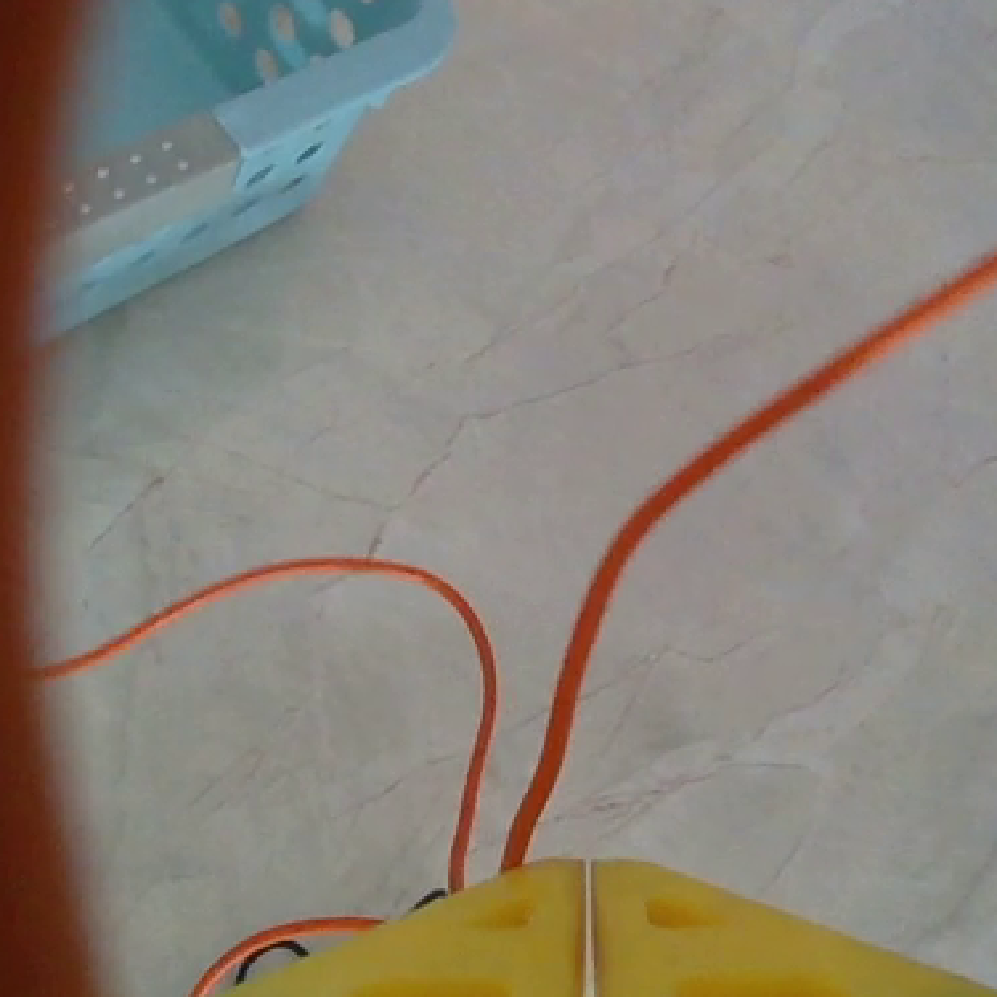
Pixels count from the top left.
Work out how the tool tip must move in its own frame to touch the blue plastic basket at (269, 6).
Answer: Left: 7.6 centimetres, then up: 7.4 centimetres, then forward: 21.1 centimetres
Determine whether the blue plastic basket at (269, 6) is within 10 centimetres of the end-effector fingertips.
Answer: No
